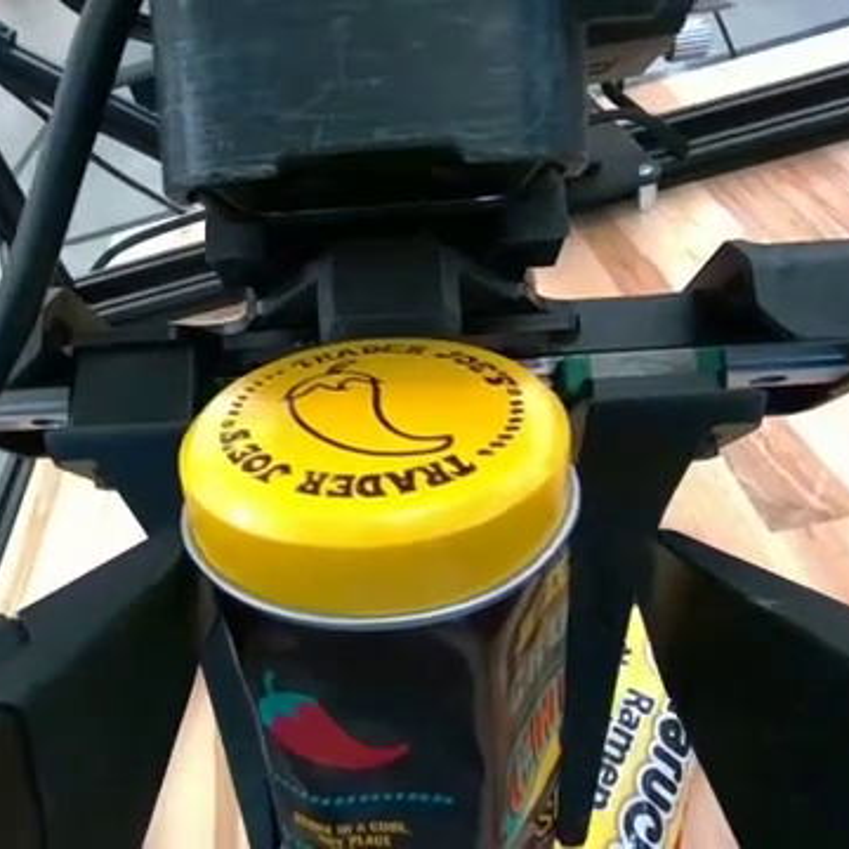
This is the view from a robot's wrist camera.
Question: gap between jaw tips and the yellow lid at (376, 444)? Tell me briefly.
Answer: Estimated at 1.1 in.

